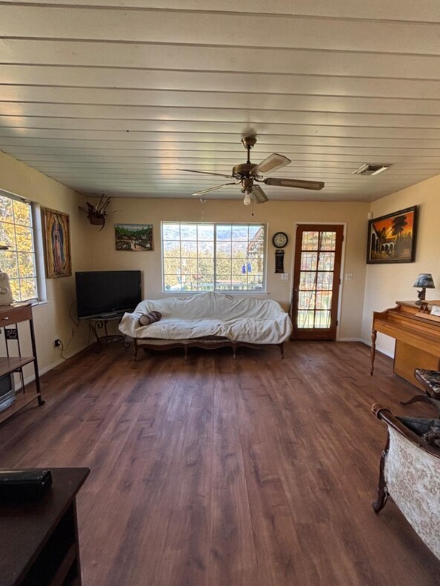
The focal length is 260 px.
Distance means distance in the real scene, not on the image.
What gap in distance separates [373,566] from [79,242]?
476cm

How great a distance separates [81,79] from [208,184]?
2199mm

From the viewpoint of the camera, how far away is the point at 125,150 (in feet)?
8.44

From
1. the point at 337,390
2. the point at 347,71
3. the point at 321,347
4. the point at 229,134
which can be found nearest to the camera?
the point at 347,71

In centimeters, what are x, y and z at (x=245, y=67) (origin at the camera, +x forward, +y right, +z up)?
(149, 15, 129)

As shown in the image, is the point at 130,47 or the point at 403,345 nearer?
the point at 130,47

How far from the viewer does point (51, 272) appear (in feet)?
11.2

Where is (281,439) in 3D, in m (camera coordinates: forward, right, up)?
(2.02, 0.49, -1.18)

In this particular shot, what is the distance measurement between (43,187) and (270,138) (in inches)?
114

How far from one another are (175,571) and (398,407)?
2.37 m

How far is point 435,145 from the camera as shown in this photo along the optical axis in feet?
7.65

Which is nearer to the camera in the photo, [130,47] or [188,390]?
[130,47]

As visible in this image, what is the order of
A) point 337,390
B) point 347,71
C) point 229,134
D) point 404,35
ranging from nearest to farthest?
point 404,35
point 347,71
point 229,134
point 337,390

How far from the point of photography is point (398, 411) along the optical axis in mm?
2395

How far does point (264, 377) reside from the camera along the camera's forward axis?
3.16 m

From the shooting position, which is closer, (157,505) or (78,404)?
(157,505)

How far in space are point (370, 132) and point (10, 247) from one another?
3.67 metres

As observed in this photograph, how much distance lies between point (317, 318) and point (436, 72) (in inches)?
148

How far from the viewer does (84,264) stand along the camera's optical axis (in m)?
4.34

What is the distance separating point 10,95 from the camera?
5.83 ft

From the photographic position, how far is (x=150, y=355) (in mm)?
3988

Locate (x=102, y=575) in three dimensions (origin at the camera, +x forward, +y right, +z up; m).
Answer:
(1.15, -0.53, -1.27)

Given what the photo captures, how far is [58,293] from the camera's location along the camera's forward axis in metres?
3.63
